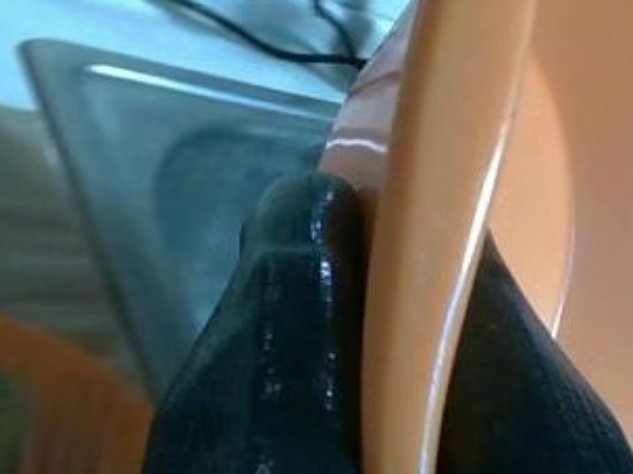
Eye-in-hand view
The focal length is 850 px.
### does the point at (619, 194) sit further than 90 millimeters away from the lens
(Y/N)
Y

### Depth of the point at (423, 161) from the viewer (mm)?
61 millimeters

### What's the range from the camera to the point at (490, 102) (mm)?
61 millimeters

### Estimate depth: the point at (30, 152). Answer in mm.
329 millimeters

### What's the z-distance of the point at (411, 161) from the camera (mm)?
62 millimeters

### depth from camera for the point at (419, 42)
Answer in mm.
61 millimeters

